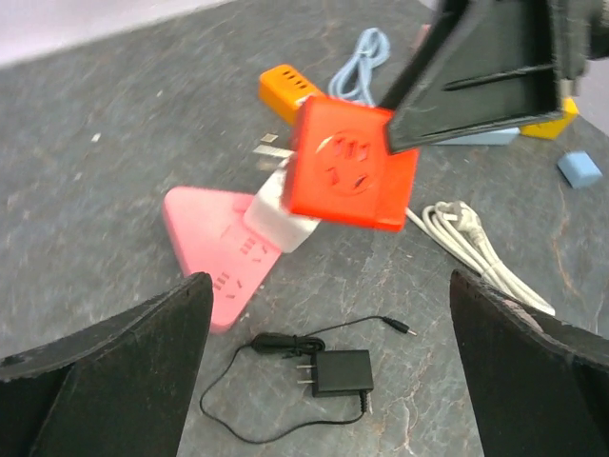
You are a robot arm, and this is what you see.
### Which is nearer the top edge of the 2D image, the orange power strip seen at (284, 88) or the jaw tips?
the orange power strip seen at (284, 88)

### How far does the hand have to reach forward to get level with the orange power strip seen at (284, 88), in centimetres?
~38.1 centimetres

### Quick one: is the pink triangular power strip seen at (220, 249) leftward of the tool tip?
yes

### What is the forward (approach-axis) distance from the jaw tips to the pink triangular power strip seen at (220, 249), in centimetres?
~13.9 centimetres

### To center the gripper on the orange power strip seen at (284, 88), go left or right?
left

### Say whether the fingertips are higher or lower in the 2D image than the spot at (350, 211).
lower

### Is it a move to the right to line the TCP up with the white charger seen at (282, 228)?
no

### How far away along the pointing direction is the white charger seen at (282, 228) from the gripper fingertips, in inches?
~5.7 inches

